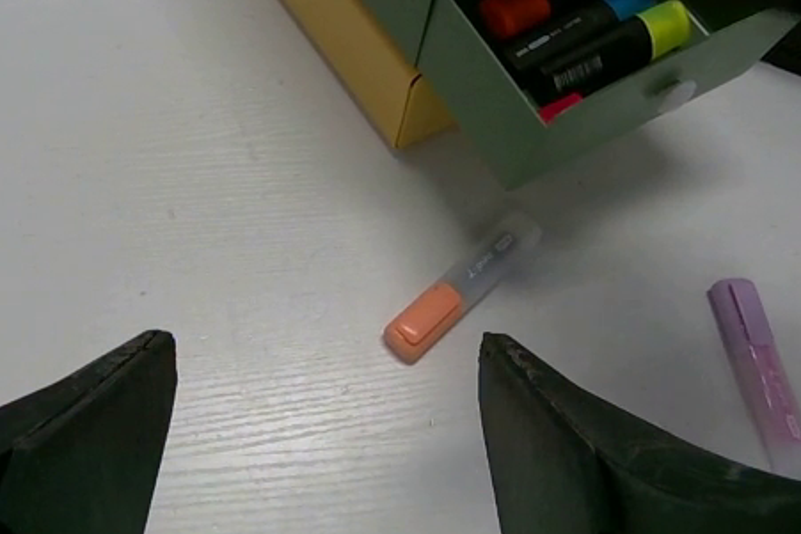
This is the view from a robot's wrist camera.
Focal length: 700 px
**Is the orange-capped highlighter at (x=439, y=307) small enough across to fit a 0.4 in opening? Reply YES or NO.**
NO

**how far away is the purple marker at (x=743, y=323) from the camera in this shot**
39.8 cm

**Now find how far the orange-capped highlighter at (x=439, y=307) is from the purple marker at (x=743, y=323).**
17.8 cm

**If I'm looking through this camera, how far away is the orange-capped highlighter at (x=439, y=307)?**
38.3 cm

